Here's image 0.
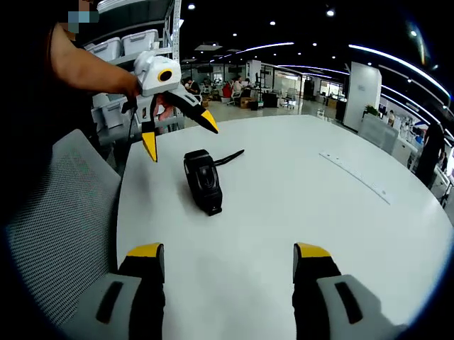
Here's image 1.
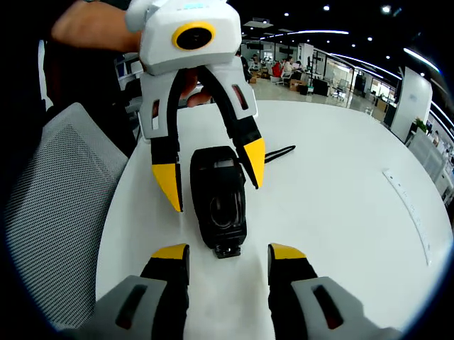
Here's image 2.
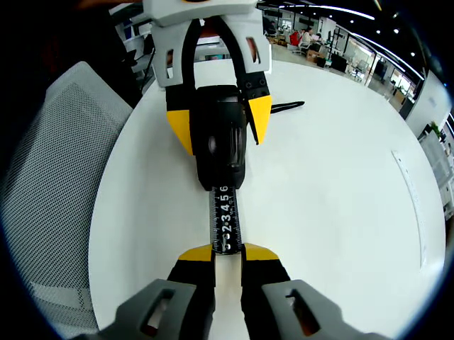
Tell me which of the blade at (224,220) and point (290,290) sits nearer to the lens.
point (290,290)

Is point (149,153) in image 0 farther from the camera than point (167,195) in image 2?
Yes

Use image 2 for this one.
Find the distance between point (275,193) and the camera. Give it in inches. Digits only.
5.9

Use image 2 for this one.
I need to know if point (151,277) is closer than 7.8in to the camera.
Yes

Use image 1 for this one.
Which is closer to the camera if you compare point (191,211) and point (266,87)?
point (191,211)

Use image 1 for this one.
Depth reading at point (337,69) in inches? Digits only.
127.3

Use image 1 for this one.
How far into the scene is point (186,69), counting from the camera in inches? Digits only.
4.2

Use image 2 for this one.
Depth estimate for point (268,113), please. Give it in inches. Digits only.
4.8

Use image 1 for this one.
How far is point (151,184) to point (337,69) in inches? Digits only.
245.1

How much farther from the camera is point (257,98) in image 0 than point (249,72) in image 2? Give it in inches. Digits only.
158.4

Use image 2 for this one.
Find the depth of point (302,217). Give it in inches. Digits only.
5.3

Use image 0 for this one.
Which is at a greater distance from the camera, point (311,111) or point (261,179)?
point (311,111)

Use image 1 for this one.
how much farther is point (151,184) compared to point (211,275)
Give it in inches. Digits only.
3.7

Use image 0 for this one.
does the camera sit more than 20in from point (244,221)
No

